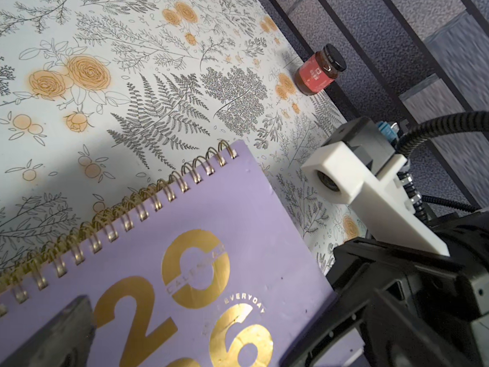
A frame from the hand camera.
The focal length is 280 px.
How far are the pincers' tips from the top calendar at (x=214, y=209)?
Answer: 6.9 centimetres
